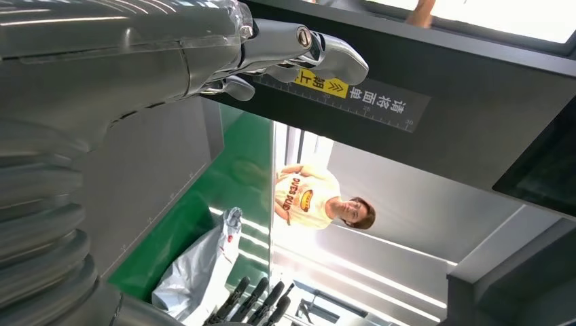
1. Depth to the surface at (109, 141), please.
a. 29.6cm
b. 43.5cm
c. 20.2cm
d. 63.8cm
a
